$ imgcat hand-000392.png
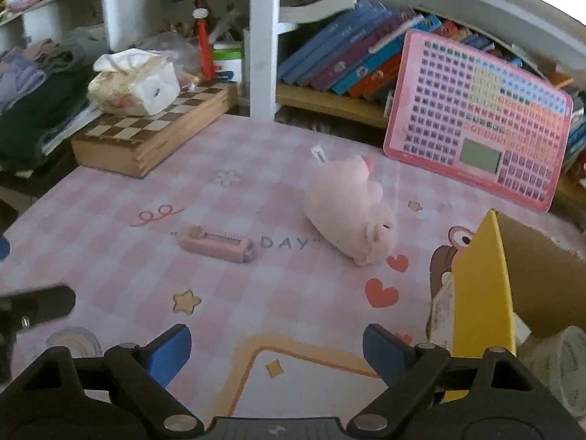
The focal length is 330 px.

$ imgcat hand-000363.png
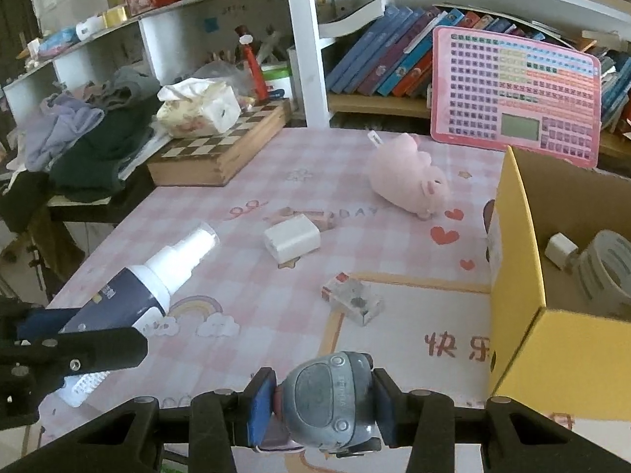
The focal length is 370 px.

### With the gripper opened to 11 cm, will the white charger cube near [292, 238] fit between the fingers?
Yes

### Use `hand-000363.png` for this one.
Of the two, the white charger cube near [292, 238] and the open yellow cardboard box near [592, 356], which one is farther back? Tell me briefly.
I think the white charger cube.

